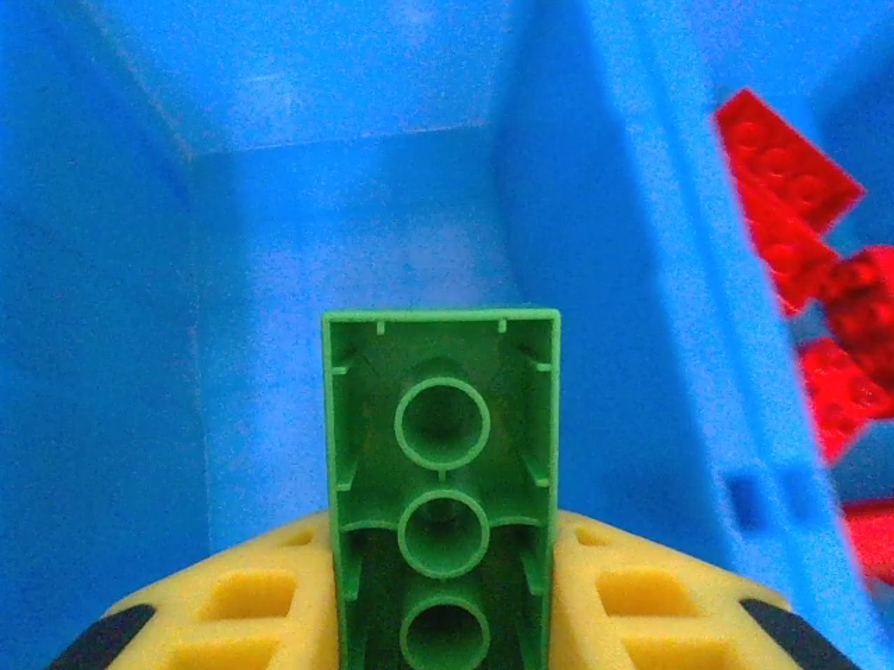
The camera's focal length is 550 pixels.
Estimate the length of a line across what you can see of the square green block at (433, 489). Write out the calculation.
Actual size ≈ 3.1 cm
Edge pixels: (328, 489), (556, 489)
Size in the image = 556 - 328 = 228 px
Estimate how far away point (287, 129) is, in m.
0.216
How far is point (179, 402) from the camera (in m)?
0.188
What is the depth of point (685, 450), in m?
0.106
